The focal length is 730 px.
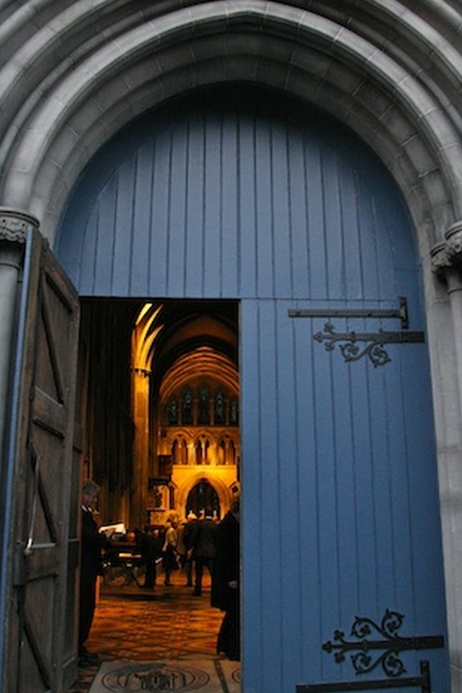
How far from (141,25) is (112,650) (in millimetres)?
4840

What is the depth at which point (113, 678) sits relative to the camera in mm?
5063

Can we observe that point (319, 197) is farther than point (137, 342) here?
No

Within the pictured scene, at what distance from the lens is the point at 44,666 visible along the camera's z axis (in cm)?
388

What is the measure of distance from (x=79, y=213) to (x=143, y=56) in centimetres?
111

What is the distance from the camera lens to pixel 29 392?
361cm

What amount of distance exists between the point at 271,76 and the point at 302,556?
127 inches

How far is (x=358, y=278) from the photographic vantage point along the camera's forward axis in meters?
4.89

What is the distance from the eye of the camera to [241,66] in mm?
4999

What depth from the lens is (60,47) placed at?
435 cm

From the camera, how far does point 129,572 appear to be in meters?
12.3

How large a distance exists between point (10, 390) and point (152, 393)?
62.4ft

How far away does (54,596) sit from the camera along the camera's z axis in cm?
415

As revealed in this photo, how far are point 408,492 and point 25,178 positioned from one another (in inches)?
118

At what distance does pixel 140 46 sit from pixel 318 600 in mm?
3602

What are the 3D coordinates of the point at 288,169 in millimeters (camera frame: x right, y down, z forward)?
(407, -1252, 5068)

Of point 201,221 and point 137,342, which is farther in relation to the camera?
point 137,342

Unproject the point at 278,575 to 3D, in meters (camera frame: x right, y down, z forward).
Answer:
(0.29, 1.37, 4.43)

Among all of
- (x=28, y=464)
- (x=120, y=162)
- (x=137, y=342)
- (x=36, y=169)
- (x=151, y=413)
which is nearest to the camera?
(x=28, y=464)

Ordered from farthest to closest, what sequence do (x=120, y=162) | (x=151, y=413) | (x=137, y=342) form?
1. (x=151, y=413)
2. (x=137, y=342)
3. (x=120, y=162)

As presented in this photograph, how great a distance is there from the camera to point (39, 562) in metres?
3.79

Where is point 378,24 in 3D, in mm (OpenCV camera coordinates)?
(955, -2086, 4580)

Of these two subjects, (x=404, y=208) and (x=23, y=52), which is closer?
(x=23, y=52)
